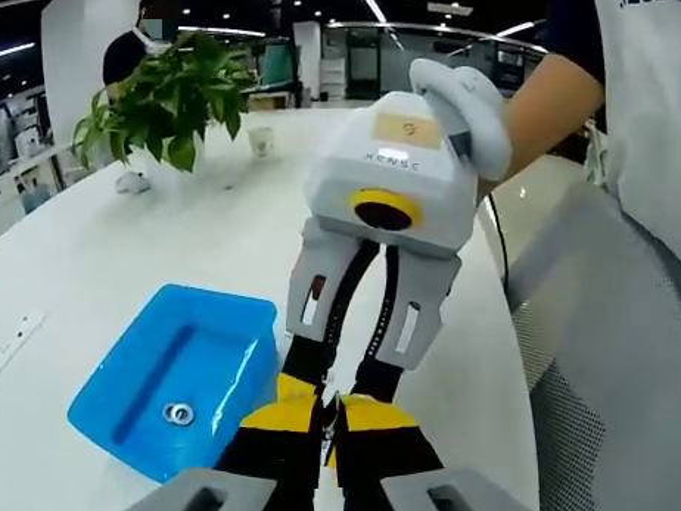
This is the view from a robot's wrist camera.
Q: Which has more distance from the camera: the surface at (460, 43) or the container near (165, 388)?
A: surface at (460, 43)
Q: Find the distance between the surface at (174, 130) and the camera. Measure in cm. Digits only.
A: 48.0
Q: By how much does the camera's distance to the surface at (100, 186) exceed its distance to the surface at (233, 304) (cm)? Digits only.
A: 44.6
